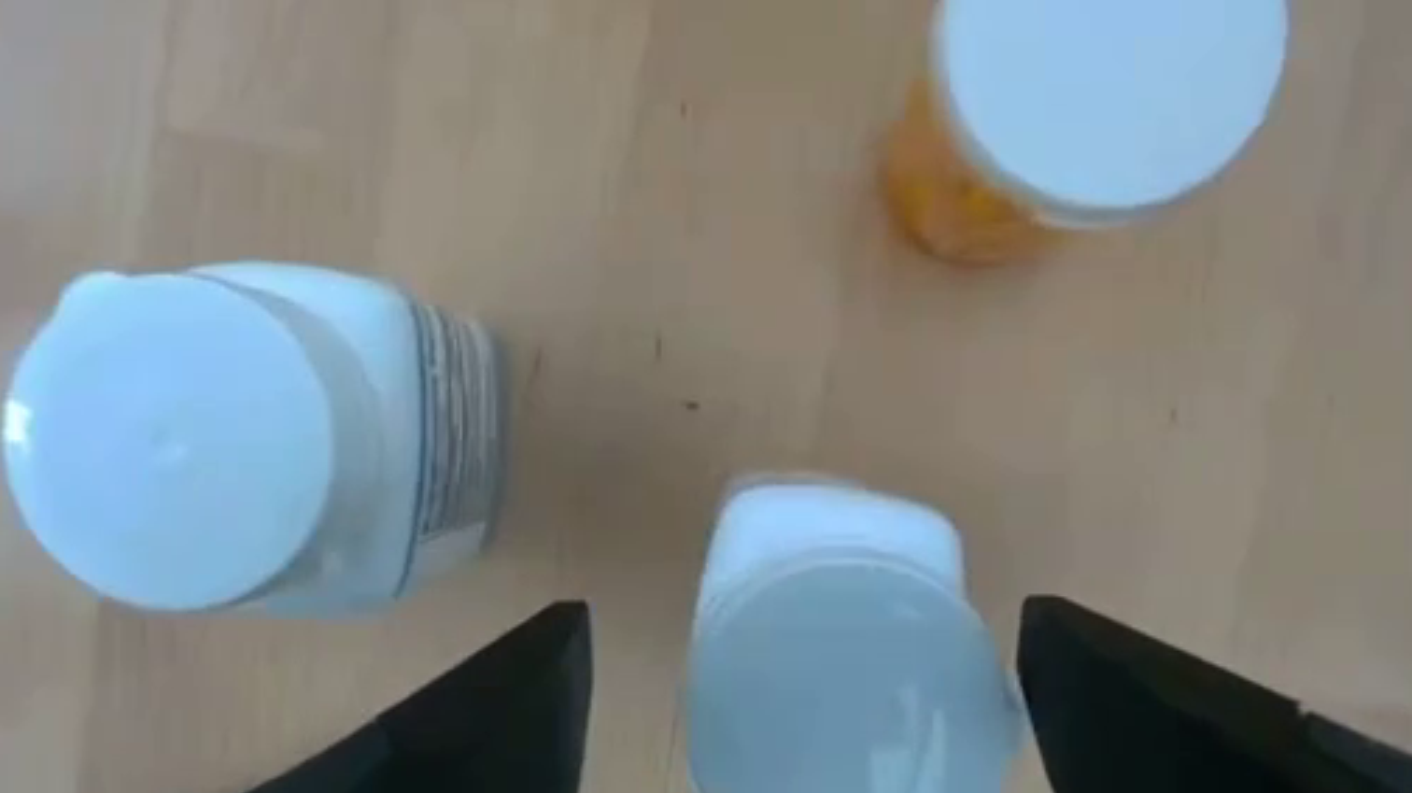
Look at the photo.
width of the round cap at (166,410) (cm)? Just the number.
3.7
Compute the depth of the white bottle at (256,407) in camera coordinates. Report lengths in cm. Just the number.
10.2
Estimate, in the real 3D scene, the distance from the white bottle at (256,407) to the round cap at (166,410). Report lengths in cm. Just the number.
1.0
